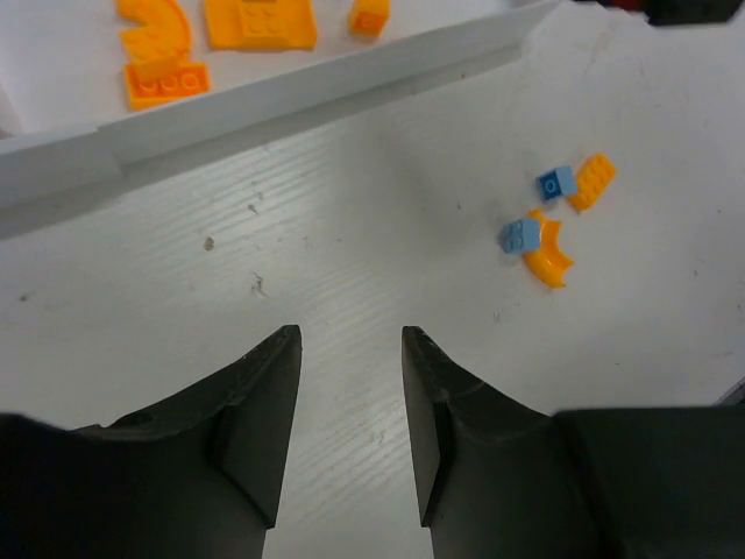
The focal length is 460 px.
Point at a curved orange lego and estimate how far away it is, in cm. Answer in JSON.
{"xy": [547, 262], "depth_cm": 23.9}
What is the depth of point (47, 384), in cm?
17.0
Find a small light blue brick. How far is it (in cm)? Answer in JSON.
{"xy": [520, 235], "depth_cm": 23.0}
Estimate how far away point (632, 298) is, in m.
0.265
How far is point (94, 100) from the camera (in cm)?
18.3
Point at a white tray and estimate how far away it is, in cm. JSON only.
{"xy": [48, 105], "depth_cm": 17.8}
